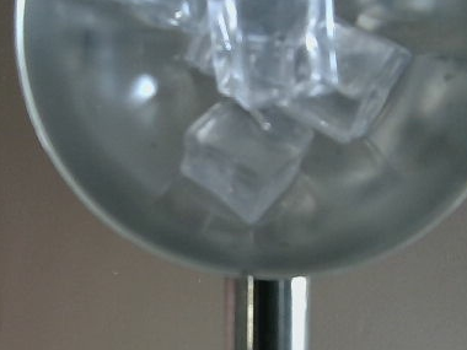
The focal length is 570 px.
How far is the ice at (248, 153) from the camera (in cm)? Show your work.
Physical span ≈ 1.9 cm
Edges: (201, 117), (289, 185)
Apparent span = √((289 - 201)² + (185 - 117)²) = 111 px
Distance = focal length · physical span / apparent span = 570 · 1.9 / 111 = 9.8 cm
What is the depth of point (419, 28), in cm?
11.3
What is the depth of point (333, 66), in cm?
10.0
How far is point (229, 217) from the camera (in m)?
0.094
